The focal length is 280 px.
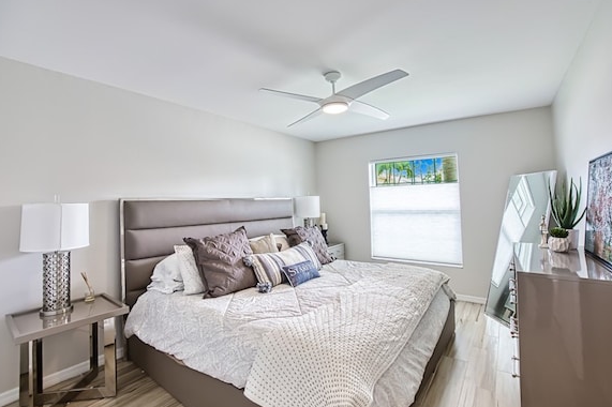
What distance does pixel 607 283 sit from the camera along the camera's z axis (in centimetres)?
132

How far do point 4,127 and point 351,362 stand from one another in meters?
2.92

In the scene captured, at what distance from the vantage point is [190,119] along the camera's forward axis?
3.37 meters

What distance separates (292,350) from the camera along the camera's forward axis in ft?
4.67

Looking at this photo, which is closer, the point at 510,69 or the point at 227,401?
the point at 227,401

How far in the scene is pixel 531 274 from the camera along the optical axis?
1.55 m

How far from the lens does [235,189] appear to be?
3867 mm

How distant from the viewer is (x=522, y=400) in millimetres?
1571

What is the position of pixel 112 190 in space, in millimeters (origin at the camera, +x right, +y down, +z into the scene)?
(-1803, -124, 2738)

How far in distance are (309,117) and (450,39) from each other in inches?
51.4

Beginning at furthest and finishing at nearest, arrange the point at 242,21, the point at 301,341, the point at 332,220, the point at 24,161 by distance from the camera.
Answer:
the point at 332,220 → the point at 24,161 → the point at 242,21 → the point at 301,341

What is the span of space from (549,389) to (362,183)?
3612 mm

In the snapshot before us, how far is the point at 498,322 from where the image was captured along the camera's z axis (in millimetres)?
3123

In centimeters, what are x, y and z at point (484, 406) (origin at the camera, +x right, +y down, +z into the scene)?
(124, 140, 187)

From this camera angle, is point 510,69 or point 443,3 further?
point 510,69

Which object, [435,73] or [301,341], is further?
[435,73]

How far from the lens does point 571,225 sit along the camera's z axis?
2070mm

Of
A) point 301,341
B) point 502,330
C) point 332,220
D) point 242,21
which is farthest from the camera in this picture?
point 332,220

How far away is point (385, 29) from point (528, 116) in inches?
111

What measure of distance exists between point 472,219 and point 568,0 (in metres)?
2.79

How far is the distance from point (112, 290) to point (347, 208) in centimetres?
350

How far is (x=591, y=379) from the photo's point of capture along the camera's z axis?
4.48 ft

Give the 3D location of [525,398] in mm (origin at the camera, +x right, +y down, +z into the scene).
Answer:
(1271, 1129, 1560)
